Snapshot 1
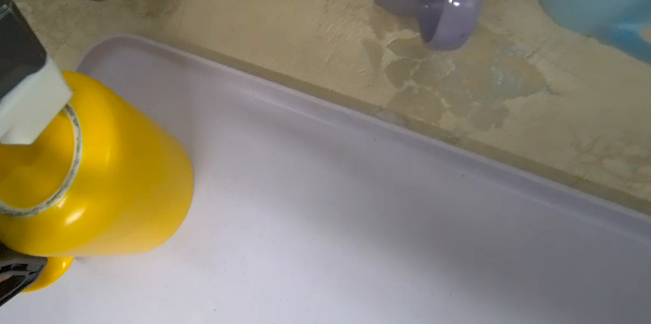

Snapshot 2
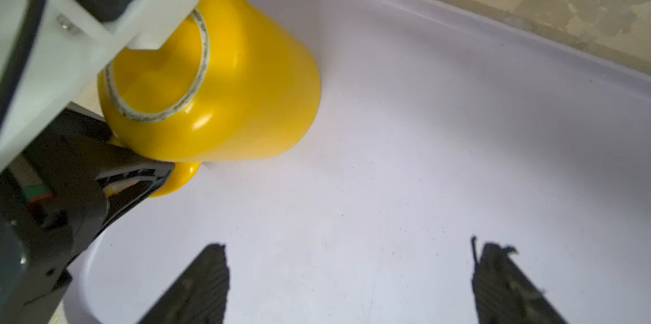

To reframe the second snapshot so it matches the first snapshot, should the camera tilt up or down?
up

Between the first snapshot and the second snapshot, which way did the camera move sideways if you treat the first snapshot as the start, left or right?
left

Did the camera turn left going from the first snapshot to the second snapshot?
yes

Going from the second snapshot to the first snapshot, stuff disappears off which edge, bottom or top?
bottom

